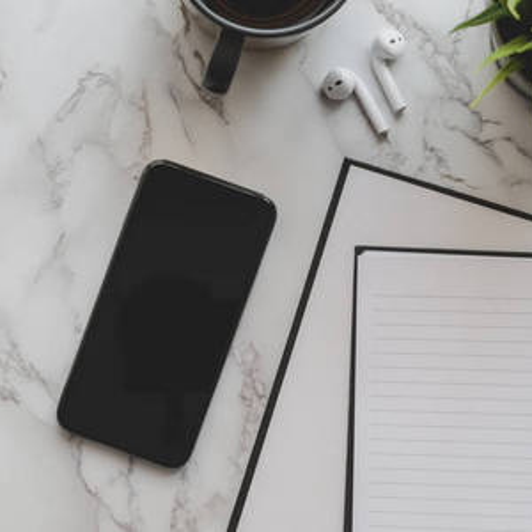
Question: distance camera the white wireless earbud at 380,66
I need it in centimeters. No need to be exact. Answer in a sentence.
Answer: In this image, the depth of the white wireless earbud at 380,66 is roughly 57 cm.

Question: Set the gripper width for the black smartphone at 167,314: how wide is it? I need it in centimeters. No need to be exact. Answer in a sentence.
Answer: The black smartphone at 167,314 has a width of 7 cm.

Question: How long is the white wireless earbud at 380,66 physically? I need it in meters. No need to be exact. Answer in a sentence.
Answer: In the real world, the longest dimension of the white wireless earbud at 380,66 is about 0.04 m.

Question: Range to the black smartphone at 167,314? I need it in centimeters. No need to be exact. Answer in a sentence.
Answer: The black smartphone at 167,314 is at a depth of 58 cm.

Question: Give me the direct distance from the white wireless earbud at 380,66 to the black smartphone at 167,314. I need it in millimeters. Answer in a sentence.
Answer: Between the white wireless earbud at 380,66 and the black smartphone at 167,314, the distance is 163 mm.

